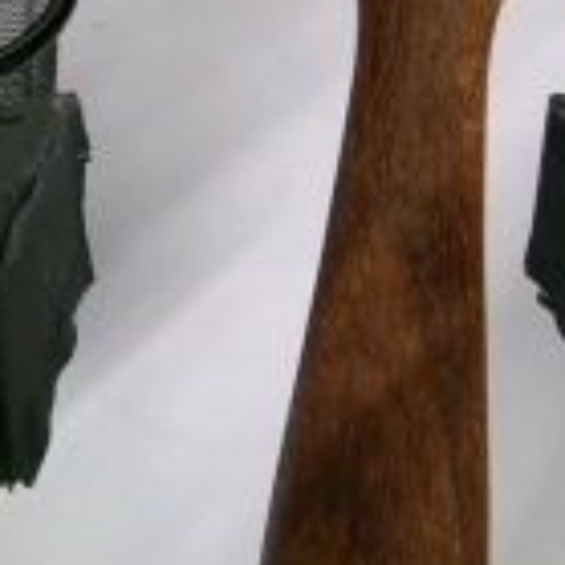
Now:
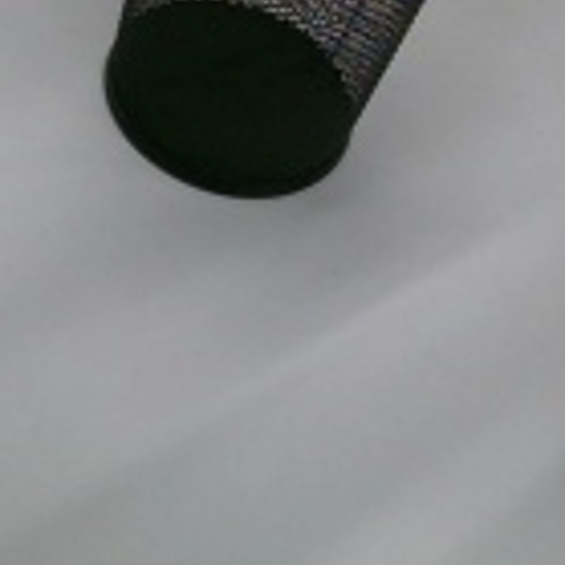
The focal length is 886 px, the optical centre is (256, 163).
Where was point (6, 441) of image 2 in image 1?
out of view
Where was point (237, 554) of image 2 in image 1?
out of view
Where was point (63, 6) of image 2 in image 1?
out of view
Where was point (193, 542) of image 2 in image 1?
out of view
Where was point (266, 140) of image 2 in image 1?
out of view
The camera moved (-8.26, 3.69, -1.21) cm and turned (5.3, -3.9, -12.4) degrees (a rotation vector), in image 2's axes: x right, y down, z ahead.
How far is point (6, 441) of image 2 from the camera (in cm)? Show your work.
Same point in image 1: out of view, so can't triangulate
Depth by eye ≈ 20.4 cm
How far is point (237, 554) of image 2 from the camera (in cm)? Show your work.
Same point in image 1: out of view, so can't triangulate
Depth by eye ≈ 20.3 cm
